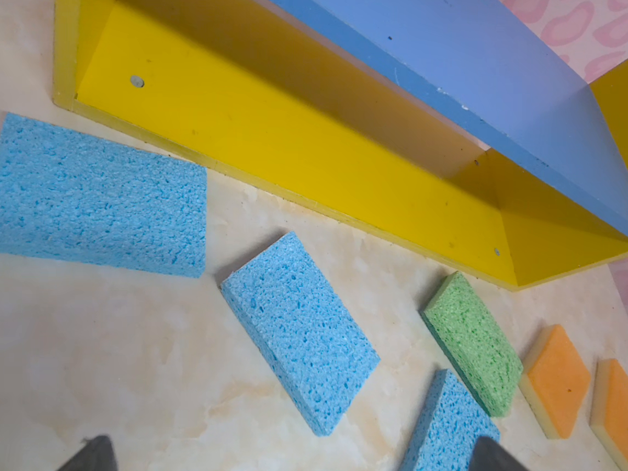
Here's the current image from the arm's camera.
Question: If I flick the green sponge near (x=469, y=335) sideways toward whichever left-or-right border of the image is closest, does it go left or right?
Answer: right

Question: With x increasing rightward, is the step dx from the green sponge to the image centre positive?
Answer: no

